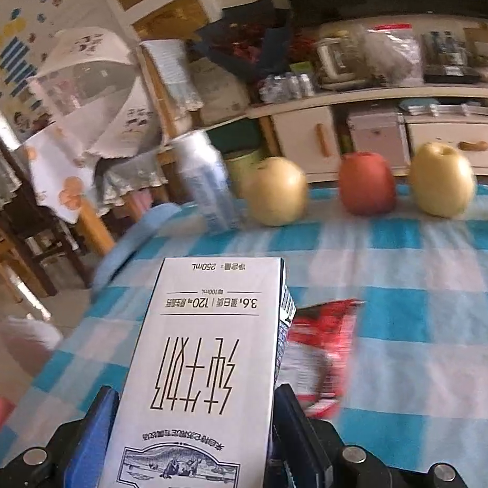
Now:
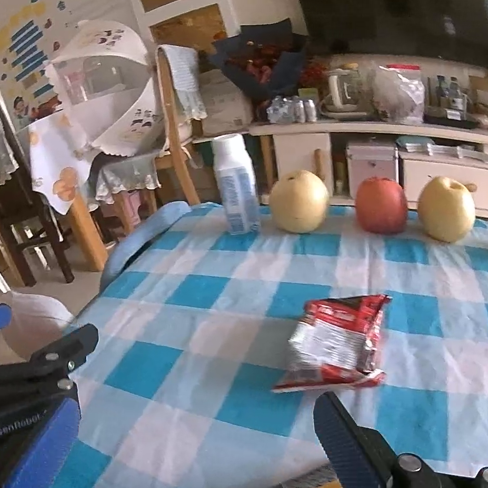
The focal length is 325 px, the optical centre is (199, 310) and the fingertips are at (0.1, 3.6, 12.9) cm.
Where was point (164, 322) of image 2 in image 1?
[133, 342]
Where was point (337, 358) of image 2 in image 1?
[294, 380]
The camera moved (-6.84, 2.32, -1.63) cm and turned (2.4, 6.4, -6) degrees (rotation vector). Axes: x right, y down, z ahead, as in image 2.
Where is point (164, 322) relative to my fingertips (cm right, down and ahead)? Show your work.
In image 1: (133, 342)
Lens distortion: small
Without the rotation = (133, 342) rotated by (-2.4, -6.4, 6) degrees = (90, 348)
Parallax in x = 90 − 164 = -74 px
Pixels from centre = 90 − 199 = -109 px
Depth = (focal length × move right − pixels from centre × move ahead) ÷ parallax = (325 × (-6.84) − (-109) × (-1.63)) ÷ (-74) = (-2223 − 177.67) ÷ (-74) = -2400.67 ÷ (-74) = 32.4 cm
Right of the camera = (x − centre x) × depth ÷ focal length = (164 − 199) × 32.4 ÷ 325 = -3.5 cm
Down from the camera = (y − centre y) × depth ÷ focal length = (322 − 310) × 32.4 ÷ 325 = 1.2 cm
Offset = (right, down, depth) − fingertips = (-3.5, 1.2, 32.4) − (0.1, 3.6, 12.9) = (-3.6, -2.4, 19.5) cm
Between the fingers? no
